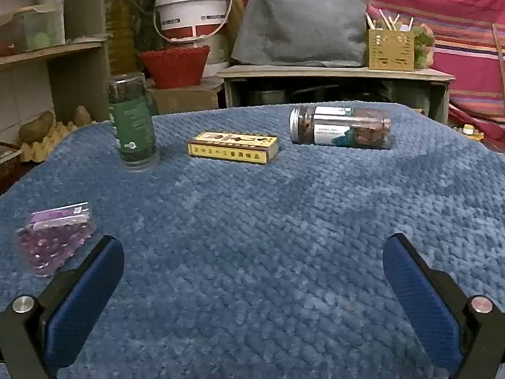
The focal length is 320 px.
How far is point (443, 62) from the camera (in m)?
1.24
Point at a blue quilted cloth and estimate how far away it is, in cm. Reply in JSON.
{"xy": [252, 349], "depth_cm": 16.0}
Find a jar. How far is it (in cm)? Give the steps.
Position in the image: (315, 125)
Endpoints: (289, 123), (390, 129)
Span in pixels = √((390 - 289)² + (129 - 123)²) = 101 px
Physical span ≈ 15.0 cm
Depth = focal length × physical span / span in pixels = 320 × 15.0 / 101 = 47.5 cm
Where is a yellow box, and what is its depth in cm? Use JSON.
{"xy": [389, 49], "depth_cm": 91.8}
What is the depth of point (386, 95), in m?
1.10
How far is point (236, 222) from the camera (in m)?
0.30
